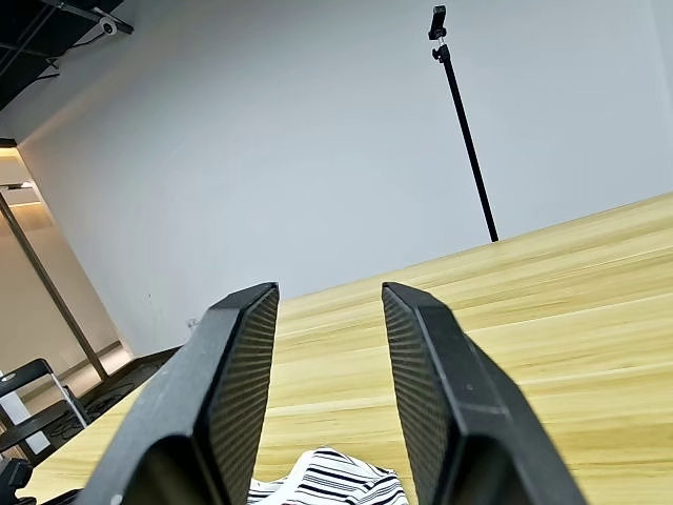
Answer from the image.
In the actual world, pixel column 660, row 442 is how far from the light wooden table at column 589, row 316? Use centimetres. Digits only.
20.0
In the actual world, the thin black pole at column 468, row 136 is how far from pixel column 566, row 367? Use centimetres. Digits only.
75.1
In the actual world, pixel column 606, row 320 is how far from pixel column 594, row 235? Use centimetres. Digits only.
32.6
